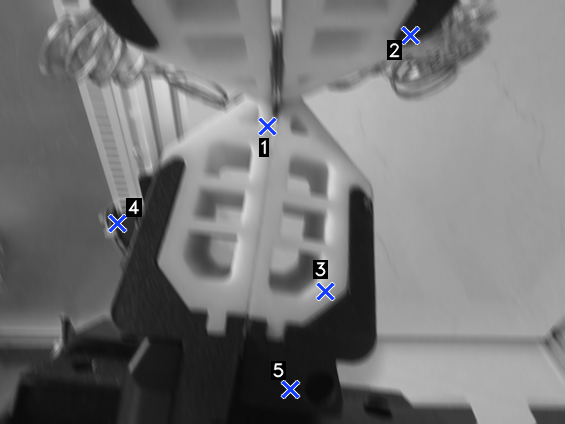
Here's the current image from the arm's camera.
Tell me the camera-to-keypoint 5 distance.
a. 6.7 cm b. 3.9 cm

a

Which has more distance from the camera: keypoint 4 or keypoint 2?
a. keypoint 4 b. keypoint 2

a

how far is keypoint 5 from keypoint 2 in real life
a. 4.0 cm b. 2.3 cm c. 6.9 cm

c

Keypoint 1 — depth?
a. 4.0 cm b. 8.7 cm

b

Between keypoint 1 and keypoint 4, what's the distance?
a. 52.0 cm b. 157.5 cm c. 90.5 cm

a

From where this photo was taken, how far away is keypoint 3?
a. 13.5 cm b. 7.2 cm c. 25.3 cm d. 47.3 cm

b

